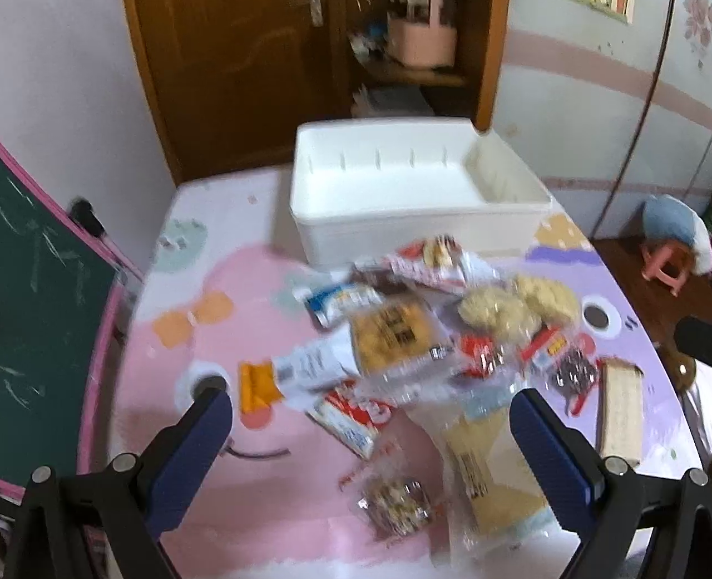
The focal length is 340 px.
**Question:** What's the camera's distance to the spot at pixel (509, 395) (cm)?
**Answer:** About 30.5 centimeters.

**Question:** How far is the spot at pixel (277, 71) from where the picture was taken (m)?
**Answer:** About 1.250 meters.

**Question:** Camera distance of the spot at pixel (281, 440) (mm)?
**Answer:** About 288 millimeters.

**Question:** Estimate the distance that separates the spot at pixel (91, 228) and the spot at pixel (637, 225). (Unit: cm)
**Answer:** About 223.3 centimeters.

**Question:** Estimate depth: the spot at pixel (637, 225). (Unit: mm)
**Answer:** About 1370 millimeters.

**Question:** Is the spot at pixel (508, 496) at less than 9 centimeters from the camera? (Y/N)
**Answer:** N.

